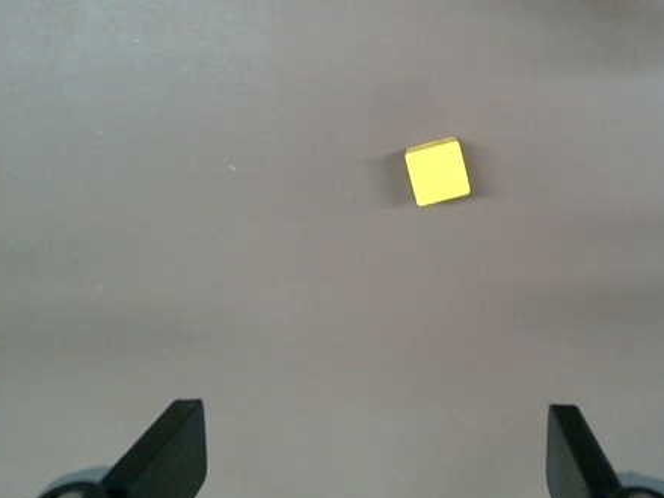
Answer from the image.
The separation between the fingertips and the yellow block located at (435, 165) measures 36.9 centimetres.
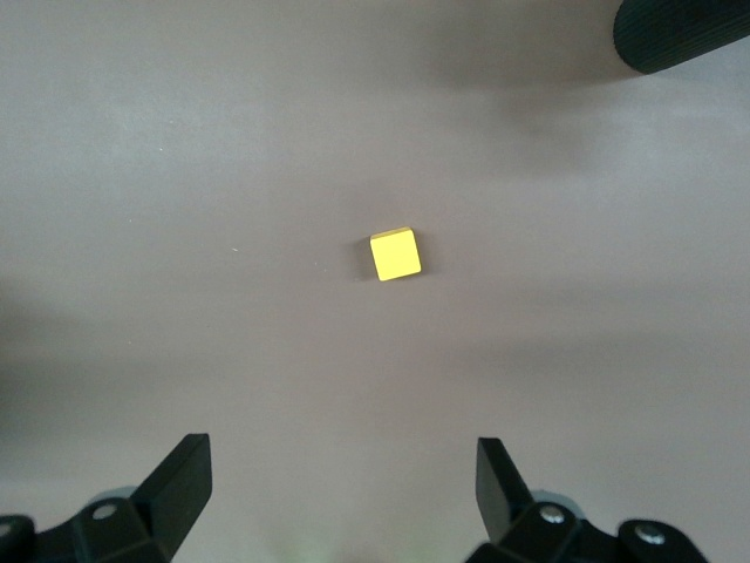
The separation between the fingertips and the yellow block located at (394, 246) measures 36.6 centimetres.
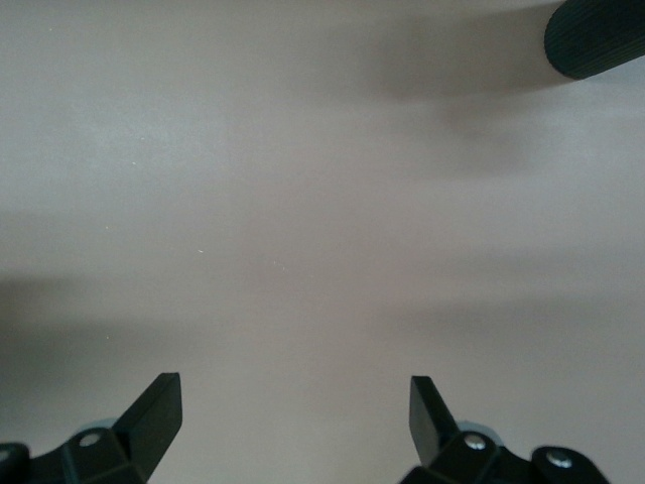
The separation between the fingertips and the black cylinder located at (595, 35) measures 44.7 centimetres.
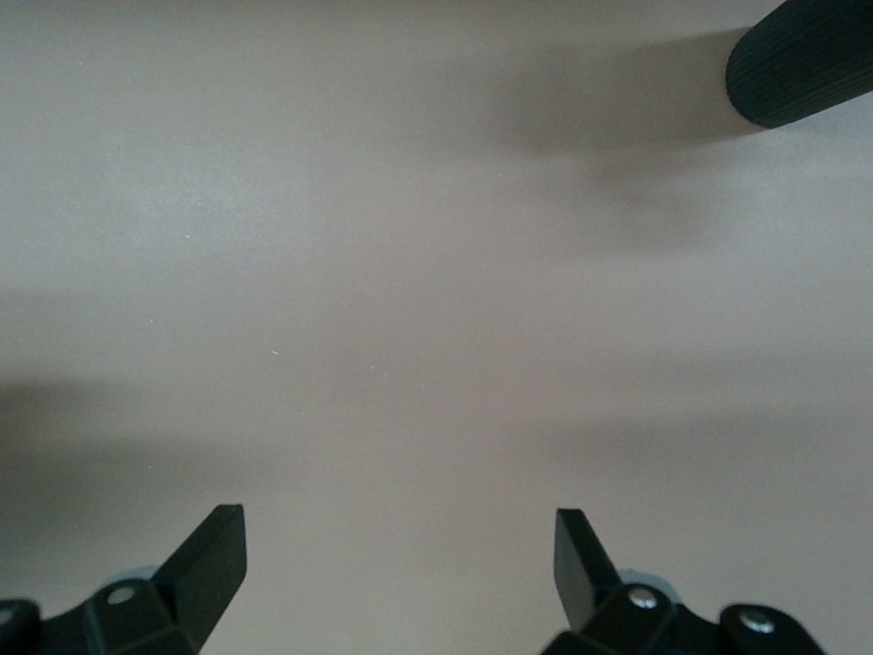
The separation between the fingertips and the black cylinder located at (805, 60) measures 43.4 centimetres.
